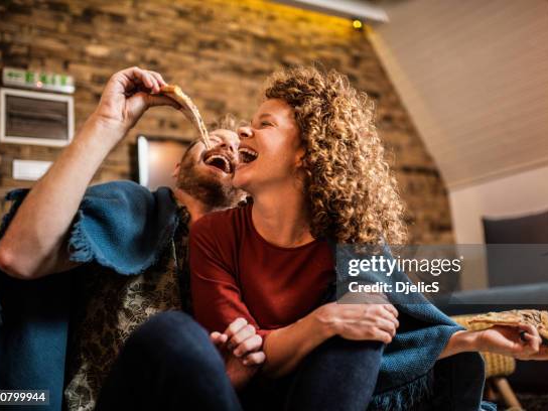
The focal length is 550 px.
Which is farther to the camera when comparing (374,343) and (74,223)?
(74,223)

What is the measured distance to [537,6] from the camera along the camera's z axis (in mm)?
3852

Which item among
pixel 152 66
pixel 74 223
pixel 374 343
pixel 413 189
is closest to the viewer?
pixel 374 343

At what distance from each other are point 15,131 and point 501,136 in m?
3.82

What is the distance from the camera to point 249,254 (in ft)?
3.90

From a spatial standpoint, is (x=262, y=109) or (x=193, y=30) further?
(x=193, y=30)

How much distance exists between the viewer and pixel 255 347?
0.99 meters

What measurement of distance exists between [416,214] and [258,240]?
4.18m

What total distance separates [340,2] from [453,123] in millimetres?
1488

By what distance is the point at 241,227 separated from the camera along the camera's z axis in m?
1.25

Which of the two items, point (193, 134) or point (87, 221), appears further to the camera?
point (193, 134)

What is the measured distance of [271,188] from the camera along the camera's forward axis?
1.25 metres

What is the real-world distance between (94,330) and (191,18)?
142 inches

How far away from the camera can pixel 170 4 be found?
4315 mm

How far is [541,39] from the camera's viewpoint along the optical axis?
13.1 ft

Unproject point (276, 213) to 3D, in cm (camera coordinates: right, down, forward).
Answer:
(1, 2, 123)

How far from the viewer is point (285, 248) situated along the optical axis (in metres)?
1.19

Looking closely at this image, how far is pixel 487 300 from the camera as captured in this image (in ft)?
9.30

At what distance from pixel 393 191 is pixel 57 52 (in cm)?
326

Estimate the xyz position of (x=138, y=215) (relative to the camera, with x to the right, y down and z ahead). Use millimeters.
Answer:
(-323, 23, 1316)

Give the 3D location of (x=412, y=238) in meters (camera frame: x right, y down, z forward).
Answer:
(1.28, 0.30, 5.07)

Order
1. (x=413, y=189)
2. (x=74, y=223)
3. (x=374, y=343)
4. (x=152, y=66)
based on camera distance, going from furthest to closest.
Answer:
(x=413, y=189) → (x=152, y=66) → (x=74, y=223) → (x=374, y=343)

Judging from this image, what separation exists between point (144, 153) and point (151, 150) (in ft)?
0.21
